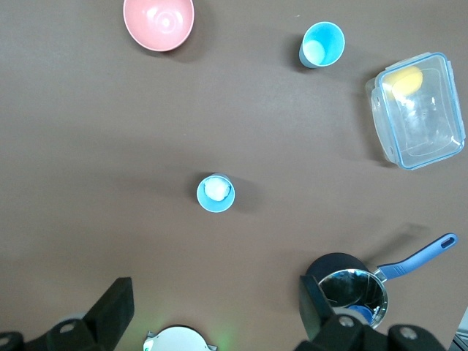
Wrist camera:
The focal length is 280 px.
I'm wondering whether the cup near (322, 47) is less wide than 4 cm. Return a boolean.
false
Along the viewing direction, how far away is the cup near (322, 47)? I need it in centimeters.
57.1 cm
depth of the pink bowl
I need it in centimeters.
57.2 cm
